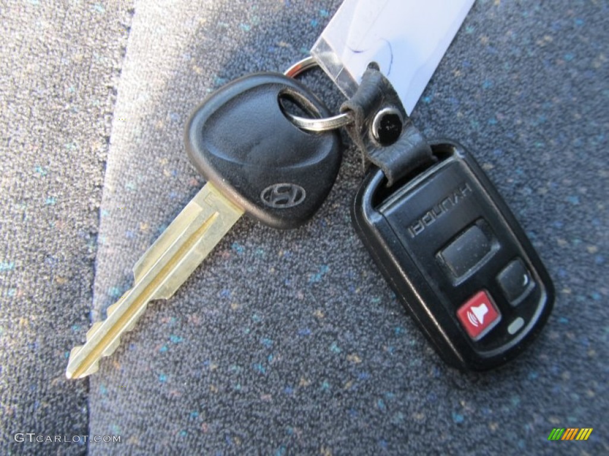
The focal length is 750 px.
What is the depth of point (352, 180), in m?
0.162
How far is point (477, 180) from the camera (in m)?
0.153
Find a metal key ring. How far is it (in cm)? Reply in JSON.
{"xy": [314, 122], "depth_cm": 15.4}
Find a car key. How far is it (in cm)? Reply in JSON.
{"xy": [231, 190], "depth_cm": 15.4}
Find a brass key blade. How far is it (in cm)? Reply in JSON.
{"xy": [159, 274], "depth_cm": 15.7}
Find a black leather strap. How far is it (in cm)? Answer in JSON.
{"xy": [362, 123], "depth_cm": 15.1}
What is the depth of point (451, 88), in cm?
16.3
